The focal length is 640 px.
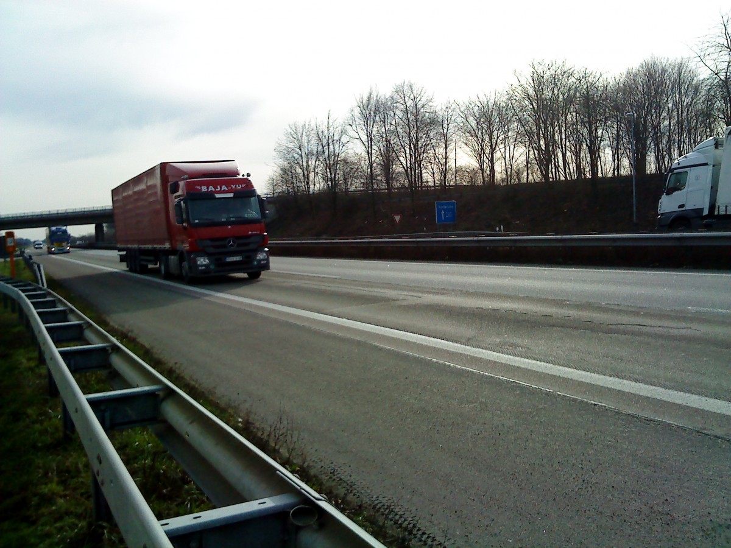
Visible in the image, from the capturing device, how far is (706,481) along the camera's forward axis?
12.3ft

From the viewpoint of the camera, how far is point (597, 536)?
3.22 meters

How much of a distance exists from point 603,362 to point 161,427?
4.65 m

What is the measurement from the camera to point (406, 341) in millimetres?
8578

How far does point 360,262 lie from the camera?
1002 inches

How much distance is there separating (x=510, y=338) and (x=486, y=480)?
14.6 ft

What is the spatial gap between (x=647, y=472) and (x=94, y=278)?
26.3m

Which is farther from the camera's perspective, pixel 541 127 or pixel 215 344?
pixel 541 127

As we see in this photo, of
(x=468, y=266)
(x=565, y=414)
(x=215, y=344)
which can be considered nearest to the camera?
(x=565, y=414)

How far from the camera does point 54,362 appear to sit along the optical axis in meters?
4.94

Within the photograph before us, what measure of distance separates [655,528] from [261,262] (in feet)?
57.9

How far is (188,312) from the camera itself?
13633mm

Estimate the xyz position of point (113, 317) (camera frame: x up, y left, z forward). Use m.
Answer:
(-0.94, 5.43, 13.69)

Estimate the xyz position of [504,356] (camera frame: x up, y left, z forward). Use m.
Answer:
(-0.95, -1.60, 7.30)

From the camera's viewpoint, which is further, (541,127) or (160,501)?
(541,127)

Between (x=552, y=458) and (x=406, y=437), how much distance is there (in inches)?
44.8

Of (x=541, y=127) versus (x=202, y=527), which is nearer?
(x=202, y=527)

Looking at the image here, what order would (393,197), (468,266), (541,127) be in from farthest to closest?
(393,197) → (541,127) → (468,266)

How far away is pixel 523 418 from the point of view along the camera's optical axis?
512cm

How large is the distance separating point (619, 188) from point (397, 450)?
5301 cm

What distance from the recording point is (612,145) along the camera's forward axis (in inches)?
2306

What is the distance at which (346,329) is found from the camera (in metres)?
9.80

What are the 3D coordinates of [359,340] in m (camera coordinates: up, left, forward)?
(-0.93, 0.09, 8.91)
